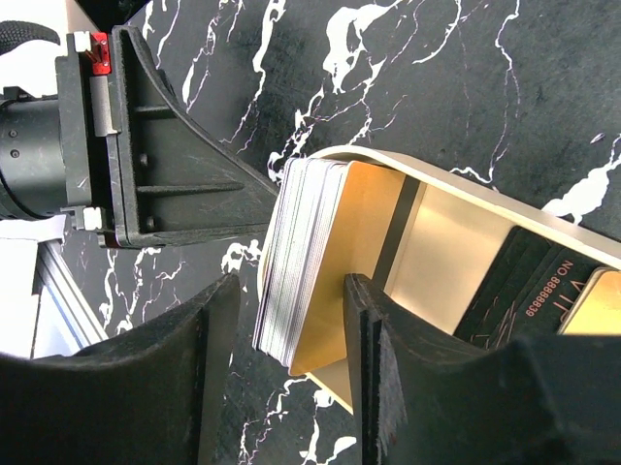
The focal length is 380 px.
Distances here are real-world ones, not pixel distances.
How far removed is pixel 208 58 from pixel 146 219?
0.446ft

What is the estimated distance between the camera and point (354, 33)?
18.3 cm

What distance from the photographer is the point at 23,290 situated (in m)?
0.507

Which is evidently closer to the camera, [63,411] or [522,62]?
[63,411]

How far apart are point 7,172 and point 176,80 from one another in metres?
0.141

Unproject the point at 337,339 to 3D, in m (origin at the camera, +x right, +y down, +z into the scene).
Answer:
(0.011, 0.044, 0.163)

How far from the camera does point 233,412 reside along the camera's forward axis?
0.922 feet

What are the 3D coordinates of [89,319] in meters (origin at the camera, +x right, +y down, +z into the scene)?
(-0.251, 0.094, 0.429)

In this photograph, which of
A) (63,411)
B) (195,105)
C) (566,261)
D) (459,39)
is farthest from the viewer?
(195,105)

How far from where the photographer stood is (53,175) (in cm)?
17.0

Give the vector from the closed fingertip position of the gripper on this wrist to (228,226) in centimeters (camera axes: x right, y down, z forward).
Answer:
(-3.1, -2.1, 3.2)

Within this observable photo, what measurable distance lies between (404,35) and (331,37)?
0.131ft

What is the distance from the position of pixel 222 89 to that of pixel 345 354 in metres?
0.180

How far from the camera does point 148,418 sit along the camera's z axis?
0.197 ft

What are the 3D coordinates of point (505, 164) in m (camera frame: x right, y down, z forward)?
(0.077, -0.029, 0.150)

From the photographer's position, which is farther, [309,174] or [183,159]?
[183,159]

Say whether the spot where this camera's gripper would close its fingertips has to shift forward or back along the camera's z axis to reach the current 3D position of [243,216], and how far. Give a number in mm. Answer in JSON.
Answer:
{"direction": "forward", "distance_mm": 35}

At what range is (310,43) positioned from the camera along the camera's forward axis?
19.9cm

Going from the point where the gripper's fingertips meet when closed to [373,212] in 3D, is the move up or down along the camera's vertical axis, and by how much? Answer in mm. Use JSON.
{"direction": "up", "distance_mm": 26}

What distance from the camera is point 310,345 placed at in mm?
152

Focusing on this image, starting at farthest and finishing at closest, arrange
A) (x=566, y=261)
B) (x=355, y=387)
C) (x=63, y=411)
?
(x=566, y=261) → (x=355, y=387) → (x=63, y=411)

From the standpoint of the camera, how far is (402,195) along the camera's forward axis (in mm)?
158

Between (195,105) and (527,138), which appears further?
(195,105)

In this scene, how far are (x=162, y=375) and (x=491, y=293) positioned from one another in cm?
13.1

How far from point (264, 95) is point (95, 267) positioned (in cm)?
29.1

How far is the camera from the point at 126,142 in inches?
6.46

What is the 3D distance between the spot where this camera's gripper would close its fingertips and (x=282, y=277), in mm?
3
